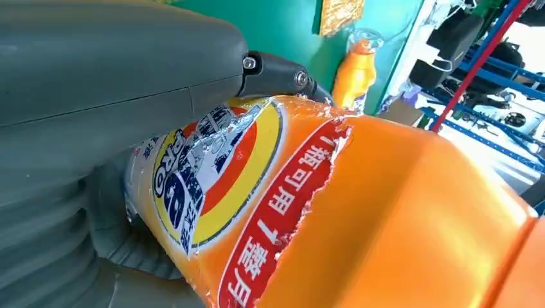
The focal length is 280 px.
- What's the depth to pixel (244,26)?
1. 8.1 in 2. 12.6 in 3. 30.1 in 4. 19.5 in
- 2
